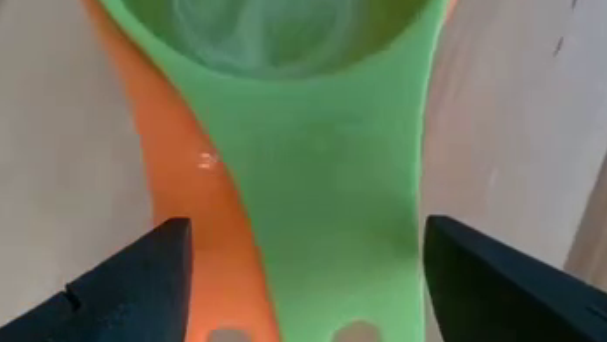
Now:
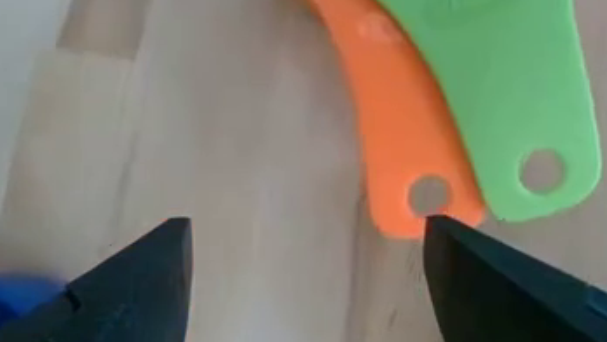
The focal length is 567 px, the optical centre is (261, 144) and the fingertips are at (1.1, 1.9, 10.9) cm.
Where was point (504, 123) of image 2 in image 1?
[320, 285]
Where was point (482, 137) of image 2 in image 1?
[292, 297]
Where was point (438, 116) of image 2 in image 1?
[249, 264]
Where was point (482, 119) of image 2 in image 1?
[293, 277]
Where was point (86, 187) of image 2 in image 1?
out of view
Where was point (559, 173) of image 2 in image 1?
out of view
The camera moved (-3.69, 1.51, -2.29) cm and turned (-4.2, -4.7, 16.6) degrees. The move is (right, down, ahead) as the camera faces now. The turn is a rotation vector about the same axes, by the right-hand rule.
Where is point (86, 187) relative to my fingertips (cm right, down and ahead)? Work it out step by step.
Match in image 1: out of view, so can't triangulate
Depth by eye ≈ 19.6 cm
Right of the camera = (x - centre x) · depth / focal length = (86 - 261) · 19.6 / 567 = -6.0 cm
Down from the camera = (y - centre y) · depth / focal length = (187 - 144) · 19.6 / 567 = 1.5 cm
From the fingertips = (right, down, depth) - fingertips = (-6.0, 1.5, 19.6) - (1.1, 1.9, 10.9) = (-7.1, -0.4, 8.7) cm
Would the fingertips close on that exact spot? no
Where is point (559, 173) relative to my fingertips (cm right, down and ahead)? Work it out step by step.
Match in image 1: out of view, so can't triangulate
Depth by eye ≈ 13.1 cm
Right of the camera = (x - centre x) · depth / focal length = (559 - 261) · 13.1 / 567 = 6.9 cm
Down from the camera = (y - centre y) · depth / focal length = (173 - 144) · 13.1 / 567 = 0.7 cm
From the fingertips = (right, down, depth) - fingertips = (6.9, 0.7, 13.1) - (1.1, 1.9, 10.9) = (5.8, -1.2, 2.2) cm
Would the fingertips close on that exact spot? no
